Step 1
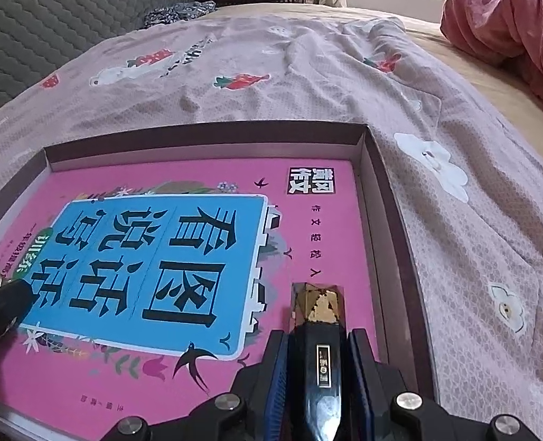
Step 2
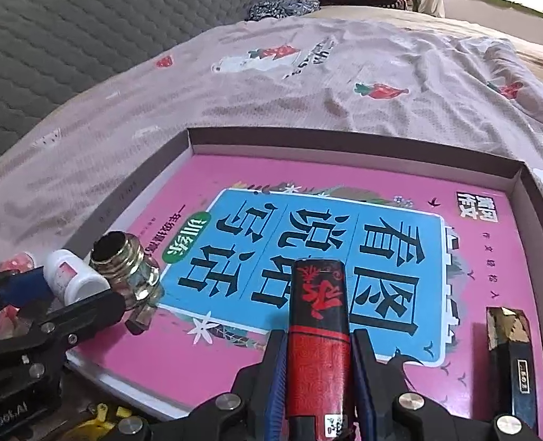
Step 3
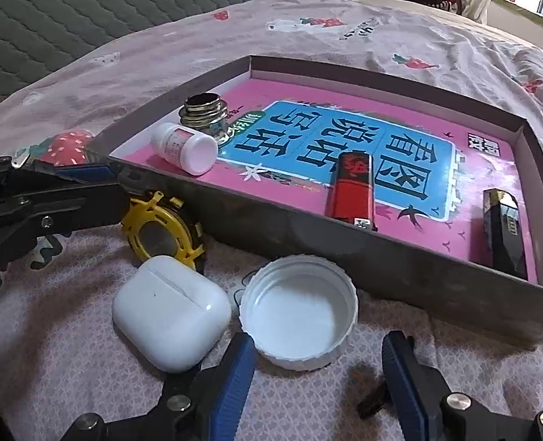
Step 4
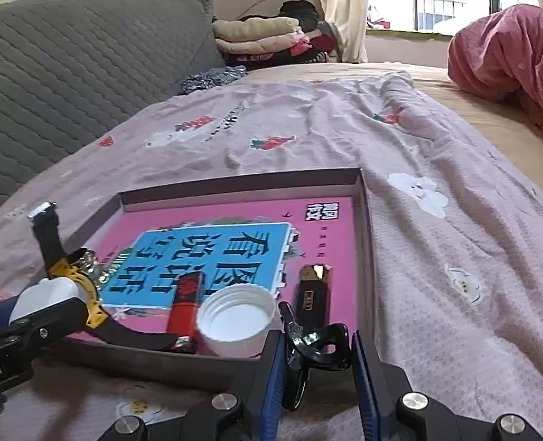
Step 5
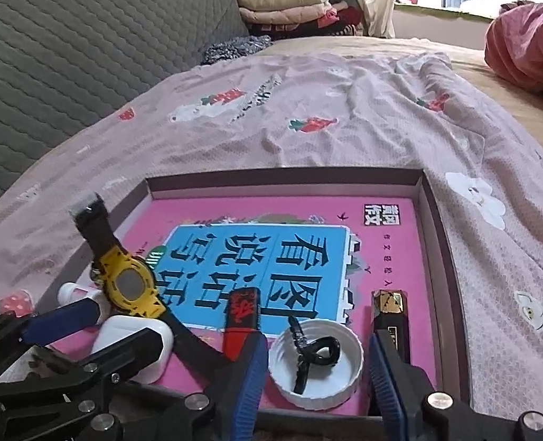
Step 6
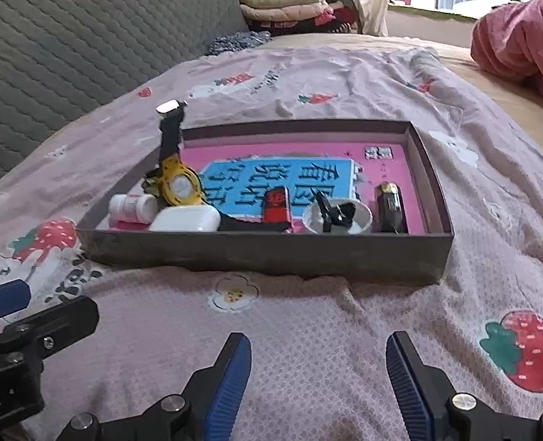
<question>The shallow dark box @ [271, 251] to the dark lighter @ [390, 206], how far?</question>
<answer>Roughly 9.1cm</answer>
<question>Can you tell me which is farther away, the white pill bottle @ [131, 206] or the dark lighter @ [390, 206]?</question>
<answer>The white pill bottle</answer>
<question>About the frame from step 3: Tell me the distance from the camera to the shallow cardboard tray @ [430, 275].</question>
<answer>Roughly 11.9cm</answer>
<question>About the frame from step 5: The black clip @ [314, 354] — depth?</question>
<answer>Roughly 15.6cm</answer>
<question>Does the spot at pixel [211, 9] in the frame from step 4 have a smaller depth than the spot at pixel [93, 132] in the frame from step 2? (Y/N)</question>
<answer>N</answer>
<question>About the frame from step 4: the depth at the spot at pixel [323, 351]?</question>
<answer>Roughly 10.7cm</answer>
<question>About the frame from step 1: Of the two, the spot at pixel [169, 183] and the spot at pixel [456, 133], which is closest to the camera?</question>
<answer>The spot at pixel [169, 183]</answer>
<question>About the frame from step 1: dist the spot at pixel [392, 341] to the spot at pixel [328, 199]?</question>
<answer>Roughly 10.7cm</answer>
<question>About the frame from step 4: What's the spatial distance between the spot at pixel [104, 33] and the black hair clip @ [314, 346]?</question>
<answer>Roughly 127.0cm</answer>
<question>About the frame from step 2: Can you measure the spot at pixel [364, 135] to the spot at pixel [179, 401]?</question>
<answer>Roughly 22.5cm</answer>
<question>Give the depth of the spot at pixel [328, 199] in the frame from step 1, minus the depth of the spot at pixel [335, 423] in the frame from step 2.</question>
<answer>12.0cm</answer>
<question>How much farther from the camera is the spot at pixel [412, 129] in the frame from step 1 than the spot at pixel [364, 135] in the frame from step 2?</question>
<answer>5.8cm</answer>
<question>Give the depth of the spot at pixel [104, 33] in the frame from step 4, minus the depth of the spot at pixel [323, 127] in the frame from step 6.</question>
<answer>53.7cm</answer>
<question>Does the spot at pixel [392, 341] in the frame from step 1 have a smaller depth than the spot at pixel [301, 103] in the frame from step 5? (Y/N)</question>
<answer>Y</answer>
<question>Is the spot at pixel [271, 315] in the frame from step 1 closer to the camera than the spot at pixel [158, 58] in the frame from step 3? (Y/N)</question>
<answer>Y</answer>
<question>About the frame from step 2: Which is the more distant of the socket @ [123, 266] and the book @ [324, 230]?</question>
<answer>The book</answer>
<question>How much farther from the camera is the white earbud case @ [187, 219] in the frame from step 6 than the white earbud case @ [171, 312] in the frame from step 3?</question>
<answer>12.4cm</answer>
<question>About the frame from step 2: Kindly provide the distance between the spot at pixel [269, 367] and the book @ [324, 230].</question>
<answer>Roughly 12.8cm</answer>
